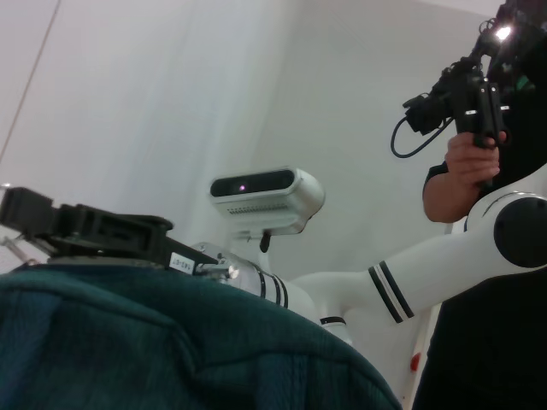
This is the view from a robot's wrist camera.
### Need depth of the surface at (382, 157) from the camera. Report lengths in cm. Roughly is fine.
Around 155 centimetres

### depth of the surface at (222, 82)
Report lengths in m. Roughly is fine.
Around 1.19 metres

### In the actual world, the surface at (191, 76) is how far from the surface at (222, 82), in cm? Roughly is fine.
Around 17 centimetres

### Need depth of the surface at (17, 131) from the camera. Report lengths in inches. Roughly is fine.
Around 24 inches

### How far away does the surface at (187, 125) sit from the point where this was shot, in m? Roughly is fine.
Around 1.07 metres

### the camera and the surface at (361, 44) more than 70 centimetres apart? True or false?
True

